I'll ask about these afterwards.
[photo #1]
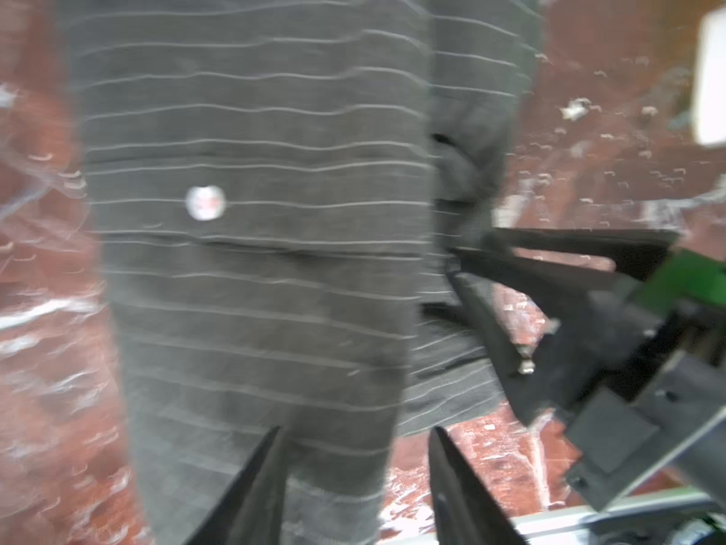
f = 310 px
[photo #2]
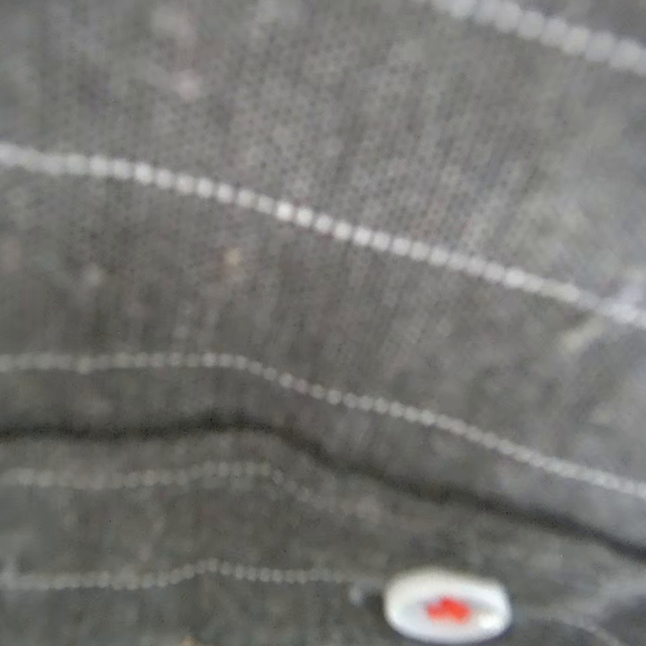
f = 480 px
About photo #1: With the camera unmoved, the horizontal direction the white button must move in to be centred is right.
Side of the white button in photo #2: right.
